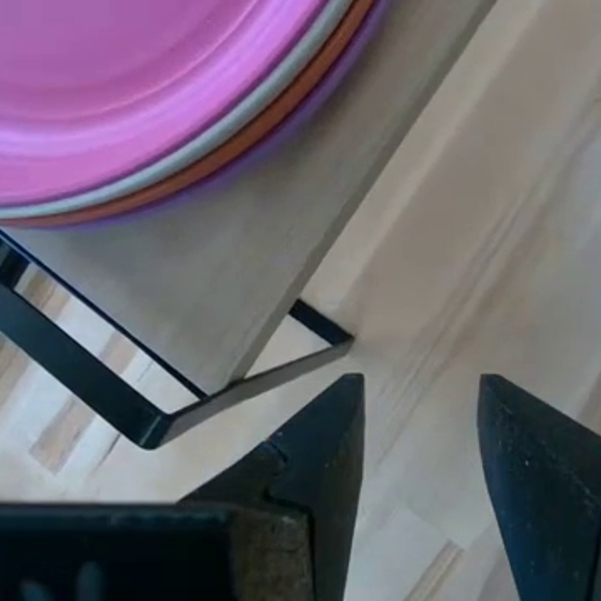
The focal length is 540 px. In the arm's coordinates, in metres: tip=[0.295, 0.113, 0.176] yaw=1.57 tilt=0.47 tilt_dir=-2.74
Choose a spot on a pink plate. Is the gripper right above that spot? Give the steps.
Pink plate: pixel (17, 99)
Spot straight below the gripper: (467, 368)
Gap right in the image ≈ -0.105 m
Gap up in the image ≈ 0.075 m
Image right, in the arm's axes = (cos(yaw), sin(yaw)) = (cos(1.57), sin(1.57)) = (0.001, 1.000)
Image up, in the arm's axes = (-sin(yaw), cos(yaw)) = (-1.000, 0.001)
Move = gap right × image right + gap up × image up = -0.105 × (0.001, 1.000) + 0.075 × (-1.000, 0.001) = (-0.075, -0.105) m
Goal = tip + move = (0.295, 0.113) + (-0.075, -0.105) = (0.220, 0.008) m
Distance to move = √((-0.075)² + (-0.105)²) = 0.129 m
Lined up (within 0.02 m)? 0.129 ≥ 0.02, so no
